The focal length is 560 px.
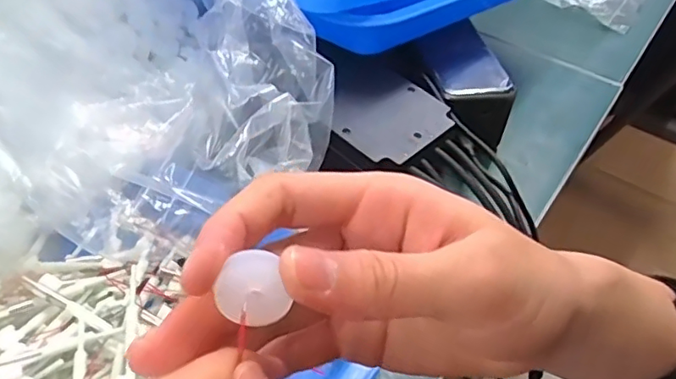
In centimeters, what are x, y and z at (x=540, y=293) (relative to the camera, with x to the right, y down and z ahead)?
(6.0, 3.1, 16.6)

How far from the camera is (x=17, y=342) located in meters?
0.227

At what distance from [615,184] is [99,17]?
1325 mm

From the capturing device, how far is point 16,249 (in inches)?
11.20

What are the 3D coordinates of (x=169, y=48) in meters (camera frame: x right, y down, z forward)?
(-0.124, -0.103, 0.412)

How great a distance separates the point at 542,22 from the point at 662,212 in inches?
43.00

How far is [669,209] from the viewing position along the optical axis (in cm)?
140.9

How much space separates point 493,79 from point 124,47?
0.851ft

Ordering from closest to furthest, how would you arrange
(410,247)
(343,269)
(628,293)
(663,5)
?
(343,269) < (410,247) < (628,293) < (663,5)

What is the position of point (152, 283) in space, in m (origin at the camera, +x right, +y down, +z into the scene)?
(-0.091, 0.047, 0.278)

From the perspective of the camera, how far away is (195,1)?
0.423 metres

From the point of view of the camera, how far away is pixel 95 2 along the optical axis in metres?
0.402

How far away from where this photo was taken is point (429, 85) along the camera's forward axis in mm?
368

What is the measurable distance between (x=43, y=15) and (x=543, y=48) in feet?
1.324

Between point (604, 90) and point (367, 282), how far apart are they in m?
0.405

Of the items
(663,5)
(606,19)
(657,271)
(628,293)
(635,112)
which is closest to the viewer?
(628,293)

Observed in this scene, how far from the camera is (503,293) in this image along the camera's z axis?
0.157 meters

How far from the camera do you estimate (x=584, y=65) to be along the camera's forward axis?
0.496 metres

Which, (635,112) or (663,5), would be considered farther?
(635,112)

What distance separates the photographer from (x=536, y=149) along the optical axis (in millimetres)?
416

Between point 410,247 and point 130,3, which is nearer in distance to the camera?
point 410,247

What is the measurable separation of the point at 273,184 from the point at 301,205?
11 millimetres
